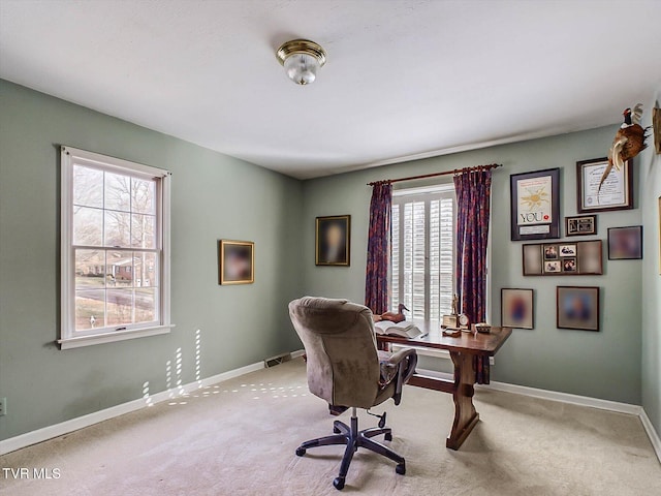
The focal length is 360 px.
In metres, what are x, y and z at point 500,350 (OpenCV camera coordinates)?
(1.78, 1.08, 3.74)

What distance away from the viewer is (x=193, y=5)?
1.79 metres

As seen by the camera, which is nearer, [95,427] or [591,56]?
[591,56]

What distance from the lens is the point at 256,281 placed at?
15.1 feet

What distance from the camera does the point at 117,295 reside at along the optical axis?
3197 millimetres

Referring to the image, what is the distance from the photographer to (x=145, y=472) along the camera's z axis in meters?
2.24

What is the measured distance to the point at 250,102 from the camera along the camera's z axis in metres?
2.86

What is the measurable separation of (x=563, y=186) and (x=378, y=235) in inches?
78.4

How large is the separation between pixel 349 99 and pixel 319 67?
0.60 metres

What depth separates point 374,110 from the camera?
3012 mm

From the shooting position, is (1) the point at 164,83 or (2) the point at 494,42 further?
(1) the point at 164,83

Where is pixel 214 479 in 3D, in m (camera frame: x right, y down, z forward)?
(-0.70, 1.41, 2.16)

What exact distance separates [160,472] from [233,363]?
198cm

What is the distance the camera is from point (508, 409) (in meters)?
3.22

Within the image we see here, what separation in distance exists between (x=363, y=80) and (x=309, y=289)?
3.28 meters

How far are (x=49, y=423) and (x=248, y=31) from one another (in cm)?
308

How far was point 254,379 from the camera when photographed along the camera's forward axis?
4070 mm

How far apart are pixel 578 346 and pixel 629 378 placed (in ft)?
1.39

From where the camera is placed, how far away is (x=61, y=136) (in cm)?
280

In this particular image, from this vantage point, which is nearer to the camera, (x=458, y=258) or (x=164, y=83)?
(x=164, y=83)

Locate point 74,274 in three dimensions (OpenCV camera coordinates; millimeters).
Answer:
(-2050, 211, 2859)

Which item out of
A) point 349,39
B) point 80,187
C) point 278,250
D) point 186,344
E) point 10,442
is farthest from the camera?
point 278,250

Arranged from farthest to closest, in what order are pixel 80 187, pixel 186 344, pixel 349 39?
pixel 186 344 > pixel 80 187 > pixel 349 39
